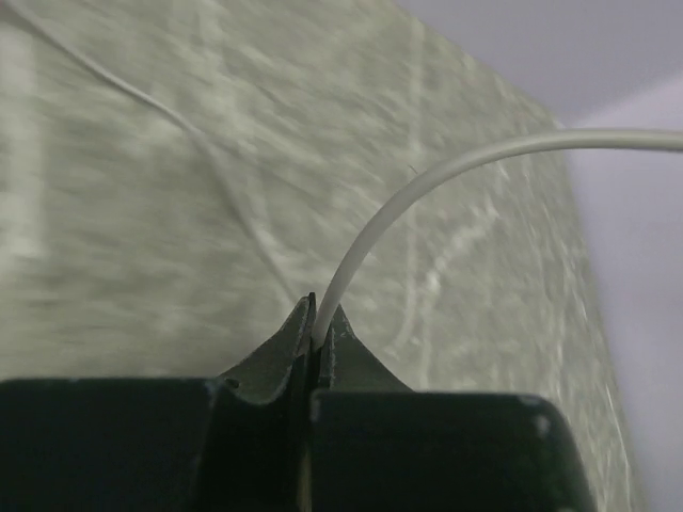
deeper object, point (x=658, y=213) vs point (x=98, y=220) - point (x=658, y=213)
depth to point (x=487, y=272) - 392 millimetres
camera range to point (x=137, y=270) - 191 millimetres
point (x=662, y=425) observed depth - 569 millimetres
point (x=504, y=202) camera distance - 451 millimetres
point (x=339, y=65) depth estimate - 322 millimetres
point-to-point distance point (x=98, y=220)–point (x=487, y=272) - 323 millimetres
